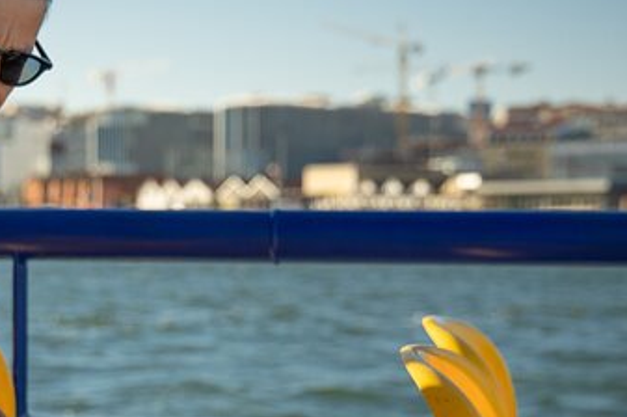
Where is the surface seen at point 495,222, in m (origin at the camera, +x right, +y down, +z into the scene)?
(0.31, 0.02, 2.68)

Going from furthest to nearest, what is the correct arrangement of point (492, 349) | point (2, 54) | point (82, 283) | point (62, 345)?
point (82, 283) → point (62, 345) → point (492, 349) → point (2, 54)

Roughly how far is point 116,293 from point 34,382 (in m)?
22.1

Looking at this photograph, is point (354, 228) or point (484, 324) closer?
point (354, 228)

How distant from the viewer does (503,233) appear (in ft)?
8.73

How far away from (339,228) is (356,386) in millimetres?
20875

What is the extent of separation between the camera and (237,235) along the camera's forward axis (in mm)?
2678

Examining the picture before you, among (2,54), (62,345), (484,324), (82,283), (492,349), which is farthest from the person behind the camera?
(82,283)

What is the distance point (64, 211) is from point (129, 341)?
1048 inches

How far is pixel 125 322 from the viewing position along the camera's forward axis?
32.8 metres

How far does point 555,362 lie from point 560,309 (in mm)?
13515

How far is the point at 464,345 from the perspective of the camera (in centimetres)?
243

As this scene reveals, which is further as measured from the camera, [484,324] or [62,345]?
[484,324]

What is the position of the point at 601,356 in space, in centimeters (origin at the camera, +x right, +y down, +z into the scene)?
(533, 274, 2923)

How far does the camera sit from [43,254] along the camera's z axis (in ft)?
9.00

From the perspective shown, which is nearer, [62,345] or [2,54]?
[2,54]

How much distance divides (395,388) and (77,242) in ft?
67.7

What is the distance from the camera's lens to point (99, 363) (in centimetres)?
2559

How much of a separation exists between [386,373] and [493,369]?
22.8 meters

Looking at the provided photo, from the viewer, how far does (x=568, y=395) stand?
2389 cm

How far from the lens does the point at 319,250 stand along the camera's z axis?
8.87ft

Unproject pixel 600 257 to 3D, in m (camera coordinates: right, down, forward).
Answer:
(0.48, 0.08, 2.64)

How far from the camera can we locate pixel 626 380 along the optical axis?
82.8 ft
